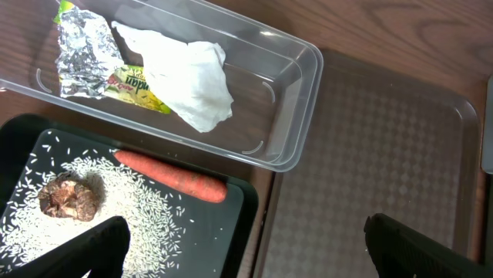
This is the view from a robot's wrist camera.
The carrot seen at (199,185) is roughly 0.9 inches across.
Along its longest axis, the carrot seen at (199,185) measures 5.2 inches.
